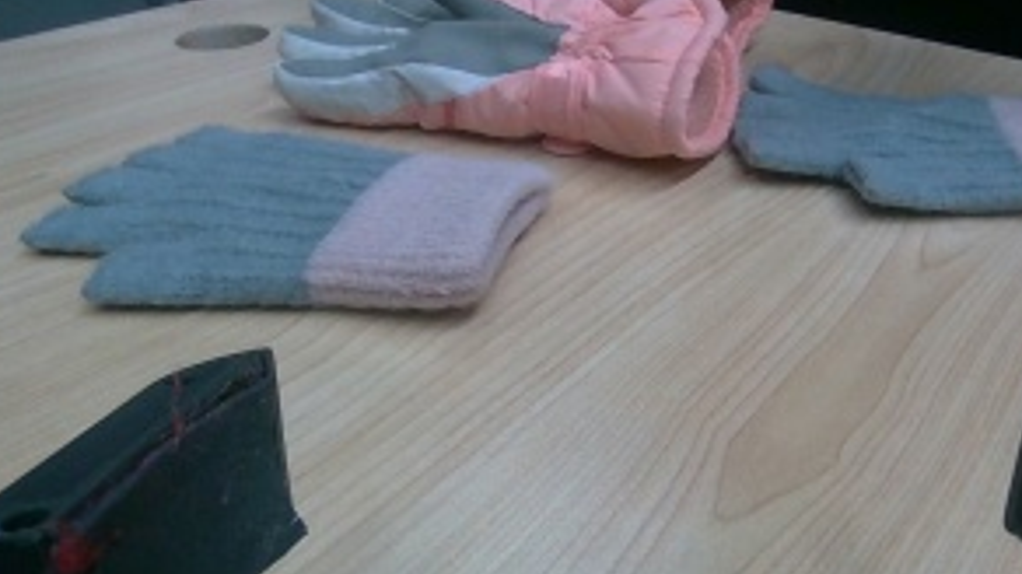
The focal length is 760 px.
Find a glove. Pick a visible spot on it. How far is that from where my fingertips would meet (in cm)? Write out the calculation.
Where the fingertips would meet: at (642, 408), depth ≈ 11.4 cm
Glove: at (236, 218), depth ≈ 24.0 cm
Forward = object depth - fingertip depth = 24.0 - 11.4 = 12.6 cm
Right of the fingertips ≈ -11.8 cm
Down from the fingertips ≈ -5.1 cm
Distance = √(forward² + right² + down²) = √(12.6² + (-11.8)² + (-5.1)²) = 18.0 cm
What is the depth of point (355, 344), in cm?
20.6
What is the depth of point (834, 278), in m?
0.234
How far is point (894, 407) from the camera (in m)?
0.189
